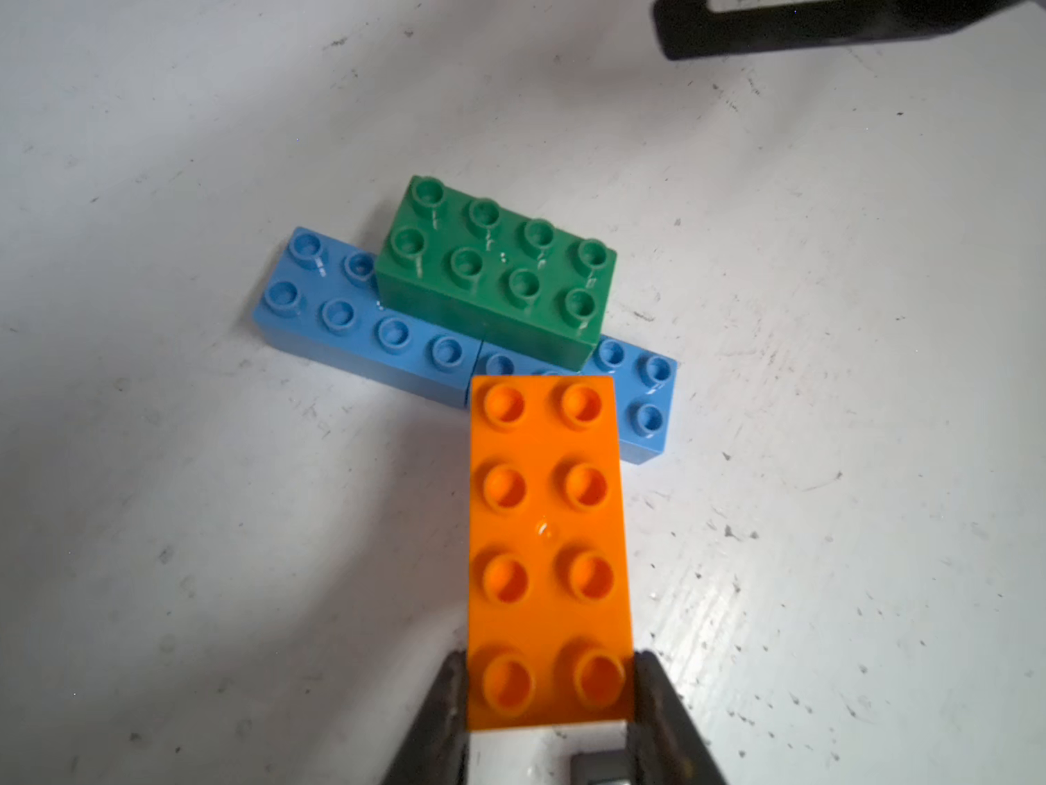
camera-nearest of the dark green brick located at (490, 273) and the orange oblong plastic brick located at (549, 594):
orange oblong plastic brick
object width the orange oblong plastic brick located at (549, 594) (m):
0.030
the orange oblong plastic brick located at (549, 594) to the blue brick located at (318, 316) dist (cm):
10.2
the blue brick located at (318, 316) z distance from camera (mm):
138
